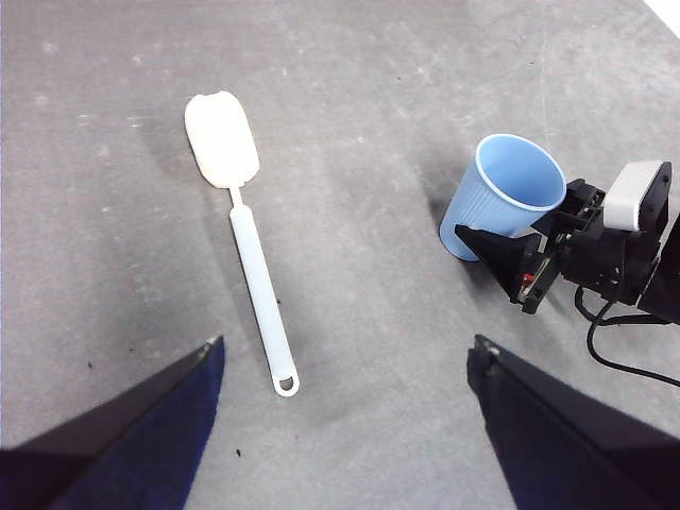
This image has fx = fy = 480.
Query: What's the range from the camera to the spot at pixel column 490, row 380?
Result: 0.116 m.
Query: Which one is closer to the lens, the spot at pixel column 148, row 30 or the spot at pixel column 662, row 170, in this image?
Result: The spot at pixel column 662, row 170.
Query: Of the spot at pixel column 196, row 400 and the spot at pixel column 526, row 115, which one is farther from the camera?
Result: The spot at pixel column 526, row 115.
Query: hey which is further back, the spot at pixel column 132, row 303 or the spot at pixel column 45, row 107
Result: The spot at pixel column 45, row 107.
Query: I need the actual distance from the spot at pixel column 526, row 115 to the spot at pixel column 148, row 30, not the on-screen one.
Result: 0.474 m.
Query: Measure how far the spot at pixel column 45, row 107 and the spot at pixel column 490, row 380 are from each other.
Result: 0.493 m.
